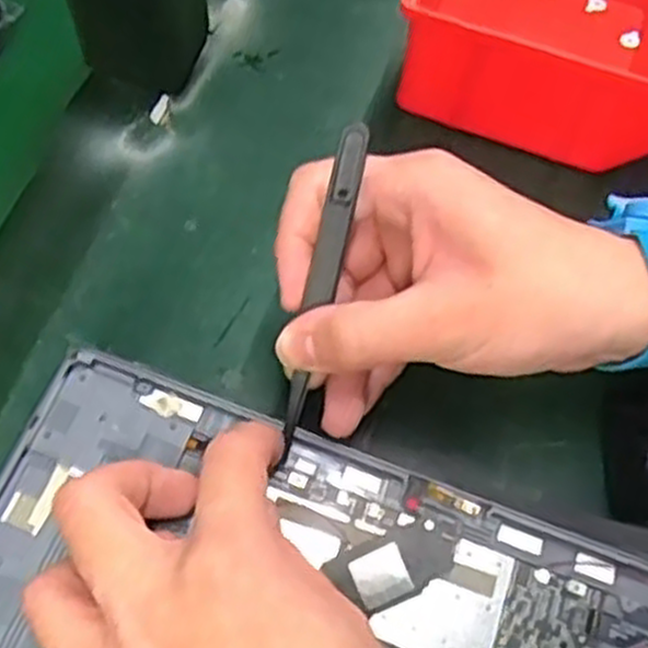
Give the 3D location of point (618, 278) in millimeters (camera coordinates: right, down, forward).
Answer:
(91, -14, 263)

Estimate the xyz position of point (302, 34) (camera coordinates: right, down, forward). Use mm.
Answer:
(-10, -140, 409)

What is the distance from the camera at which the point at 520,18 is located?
42.2 cm

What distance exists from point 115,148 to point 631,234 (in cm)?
21.7

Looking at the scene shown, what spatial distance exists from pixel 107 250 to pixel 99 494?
0.145m

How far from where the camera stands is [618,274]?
26.4cm

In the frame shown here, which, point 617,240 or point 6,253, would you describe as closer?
point 617,240

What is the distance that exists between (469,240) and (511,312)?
2.6 cm

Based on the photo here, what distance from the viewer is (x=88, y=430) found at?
0.944 feet

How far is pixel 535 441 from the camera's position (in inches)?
12.81

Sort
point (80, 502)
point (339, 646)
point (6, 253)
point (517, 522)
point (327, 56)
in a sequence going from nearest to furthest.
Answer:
point (339, 646) < point (80, 502) < point (517, 522) < point (6, 253) < point (327, 56)

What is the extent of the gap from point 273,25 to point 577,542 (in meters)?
0.271

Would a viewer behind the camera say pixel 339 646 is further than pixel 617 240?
No

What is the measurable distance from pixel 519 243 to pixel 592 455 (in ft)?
0.340

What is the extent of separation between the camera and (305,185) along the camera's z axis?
0.279 m

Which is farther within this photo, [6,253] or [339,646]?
[6,253]

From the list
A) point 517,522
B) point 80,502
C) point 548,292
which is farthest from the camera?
point 517,522

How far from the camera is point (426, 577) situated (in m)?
0.276

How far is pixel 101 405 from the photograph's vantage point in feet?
0.956

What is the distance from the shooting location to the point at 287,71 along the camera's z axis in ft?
1.312

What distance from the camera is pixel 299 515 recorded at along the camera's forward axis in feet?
0.925

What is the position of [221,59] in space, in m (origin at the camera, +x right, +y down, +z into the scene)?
(-0.047, -0.122, 0.391)

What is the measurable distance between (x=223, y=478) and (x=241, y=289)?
0.129 m
